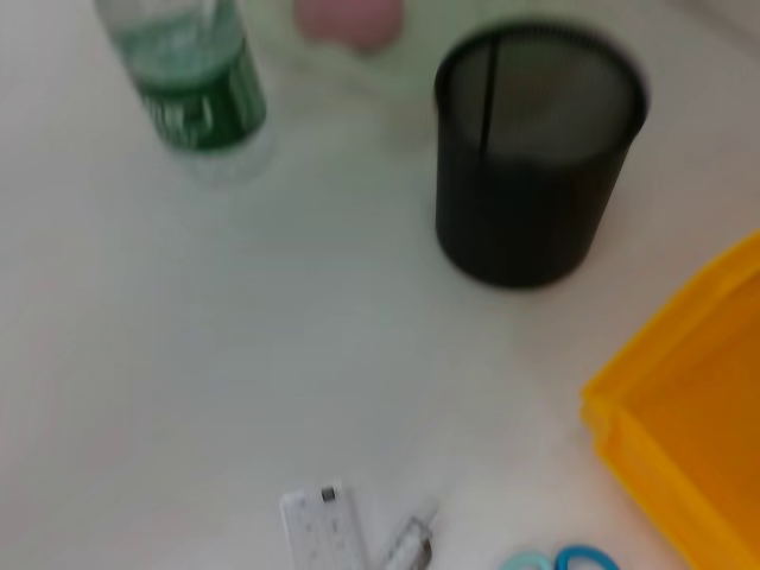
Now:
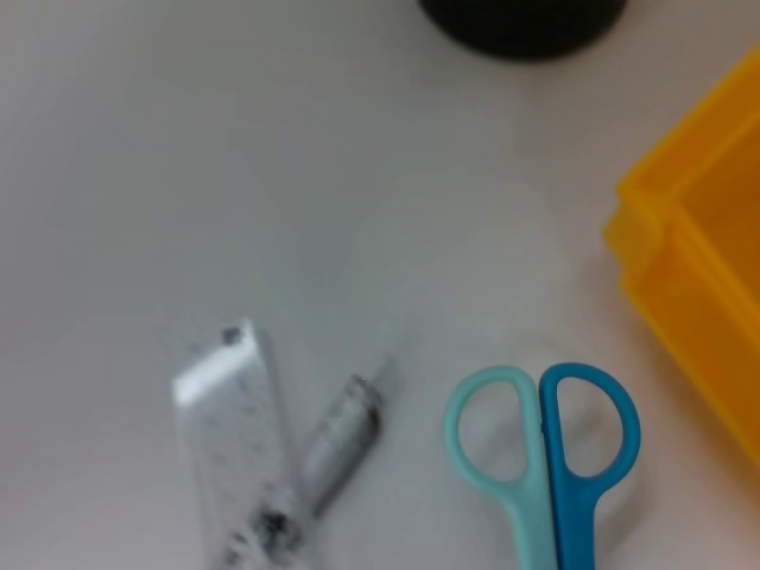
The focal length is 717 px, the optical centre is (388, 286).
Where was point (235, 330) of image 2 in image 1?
[330, 487]
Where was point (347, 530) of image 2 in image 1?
out of view
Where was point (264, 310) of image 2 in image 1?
[348, 472]
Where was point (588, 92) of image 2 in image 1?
[564, 311]
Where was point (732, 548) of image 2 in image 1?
out of view
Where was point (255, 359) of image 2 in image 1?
[344, 507]
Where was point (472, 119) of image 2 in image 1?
[485, 332]
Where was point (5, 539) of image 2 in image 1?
out of view
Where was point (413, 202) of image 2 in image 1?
[447, 392]
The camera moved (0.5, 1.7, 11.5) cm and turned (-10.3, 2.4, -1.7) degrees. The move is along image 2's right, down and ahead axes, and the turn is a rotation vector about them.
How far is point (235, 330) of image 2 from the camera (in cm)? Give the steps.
In image 1: (330, 487)
Lens distortion: small
Without the rotation = (330, 487) rotated by (10.3, -2.4, 1.7) degrees = (298, 352)
Shift in x = 298 − 235 = 63 px
Pixels from centre = 298 − 388 = -90 px
Depth = (focal length × move right − pixels from centre × move ahead) / shift = (717 × 0.5 − (-90) × 11.5) / 63 = (358.5 − (-1035)) / 63 = 1393.5 / 63 = 22.1 cm
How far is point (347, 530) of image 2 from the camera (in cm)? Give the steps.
In image 1: out of view, so can't triangulate
Estimated depth ≈ 20.9 cm
